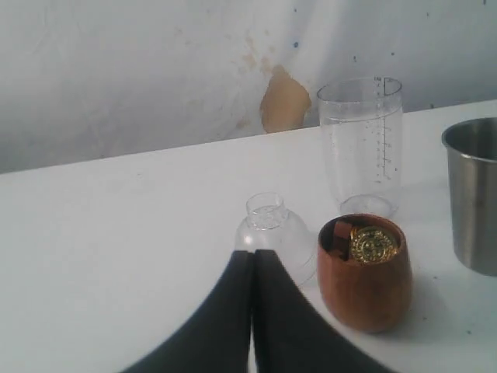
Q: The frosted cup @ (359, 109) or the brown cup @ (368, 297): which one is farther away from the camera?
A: The frosted cup
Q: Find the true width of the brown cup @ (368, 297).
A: 6.9 cm
